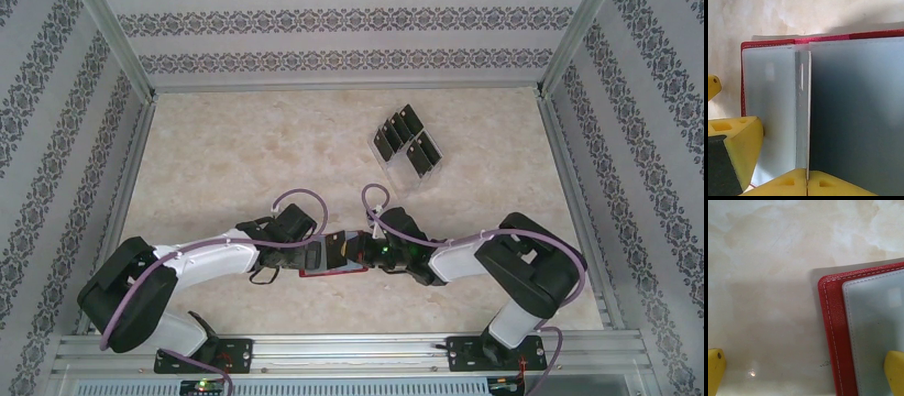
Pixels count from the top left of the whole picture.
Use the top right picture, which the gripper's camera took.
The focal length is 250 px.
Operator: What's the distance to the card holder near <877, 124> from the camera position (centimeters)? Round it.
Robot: 9 cm
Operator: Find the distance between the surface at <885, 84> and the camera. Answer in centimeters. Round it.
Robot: 9 cm
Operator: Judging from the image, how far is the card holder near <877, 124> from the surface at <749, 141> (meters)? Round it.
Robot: 0.08 m
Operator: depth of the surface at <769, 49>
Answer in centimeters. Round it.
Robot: 14 cm
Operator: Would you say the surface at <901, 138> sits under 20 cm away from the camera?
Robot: yes
